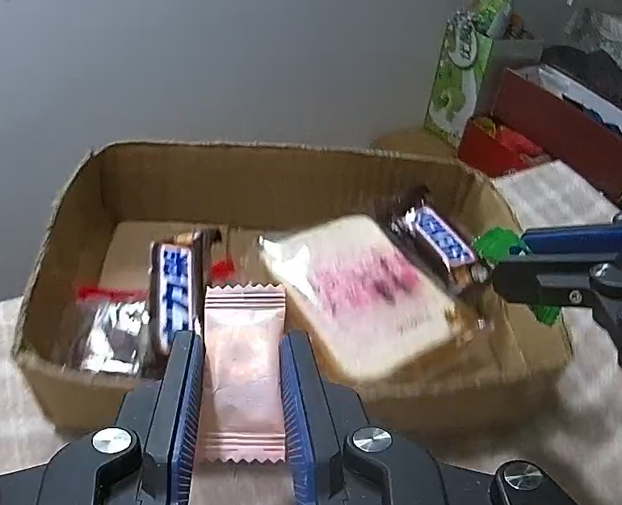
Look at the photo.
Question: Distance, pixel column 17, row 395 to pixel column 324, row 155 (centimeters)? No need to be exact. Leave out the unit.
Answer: 23

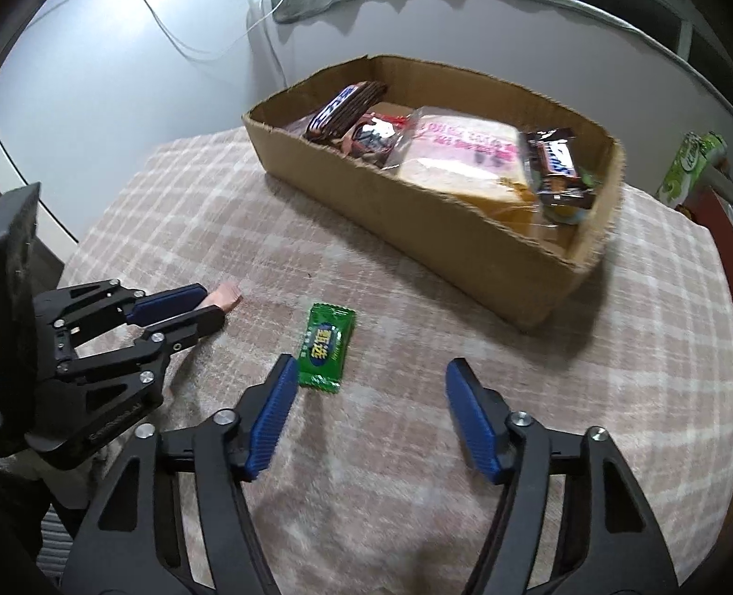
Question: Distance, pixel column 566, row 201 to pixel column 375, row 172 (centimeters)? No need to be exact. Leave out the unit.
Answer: 12

